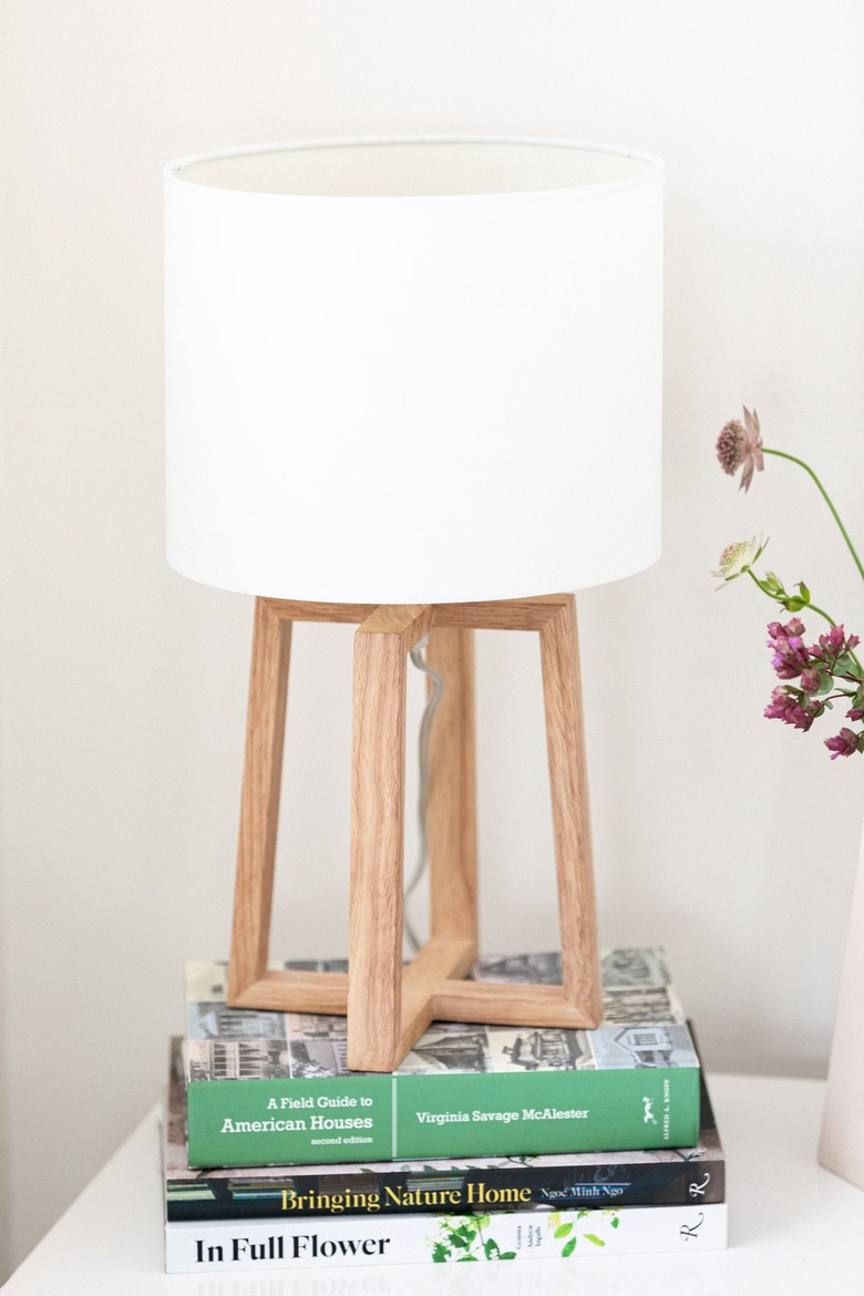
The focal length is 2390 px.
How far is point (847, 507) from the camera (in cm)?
139.8
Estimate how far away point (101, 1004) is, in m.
1.513
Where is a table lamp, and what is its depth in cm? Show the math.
Location: (412, 494)
Edge pixels: (392, 1065), (419, 137)
Size in the image = √((419 - 392)² + (1065 - 137)²) = 928 px
Physical size ≈ 43.8 cm
Distance = focal length × physical size / size in the image = 2390 × 43.8 / 928 = 112.8 cm
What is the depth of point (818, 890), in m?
1.455
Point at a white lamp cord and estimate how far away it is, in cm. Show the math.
Location: (422, 779)
Edge pixels: (412, 953), (428, 639)
Size in the image = √((428 - 412)² + (953 - 639)²) = 314 px
Physical size ≈ 17.3 cm
Distance = focal length × physical size / size in the image = 2390 × 17.3 / 314 = 131.7 cm
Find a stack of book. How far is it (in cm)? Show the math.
Location: (441, 1135)
Edge pixels: (165, 1148), (712, 1123)
Size in the image = √((712 - 165)² + (1148 - 1123)²) = 548 px
Physical size ≈ 28.0 cm
Distance = focal length × physical size / size in the image = 2390 × 28.0 / 548 = 122.1 cm
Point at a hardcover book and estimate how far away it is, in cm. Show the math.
Location: (444, 1237)
Edge pixels: (165, 1250), (724, 1226)
Size in the image = √((724 - 165)² + (1250 - 1226)²) = 560 px
Physical size ≈ 28.5 cm
Distance = focal length × physical size / size in the image = 2390 × 28.5 / 560 = 121.6 cm
